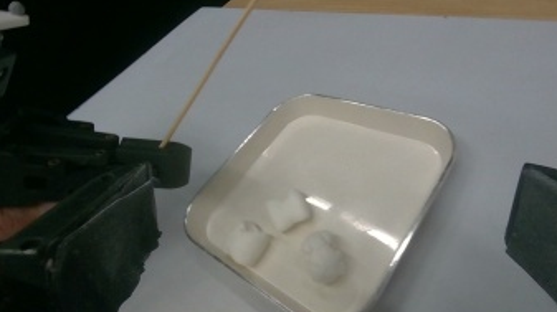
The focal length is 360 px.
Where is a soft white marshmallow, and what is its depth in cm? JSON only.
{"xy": [248, 241], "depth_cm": 22.8}
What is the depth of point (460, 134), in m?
0.24
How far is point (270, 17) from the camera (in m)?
0.46
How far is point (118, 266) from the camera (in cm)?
7.2
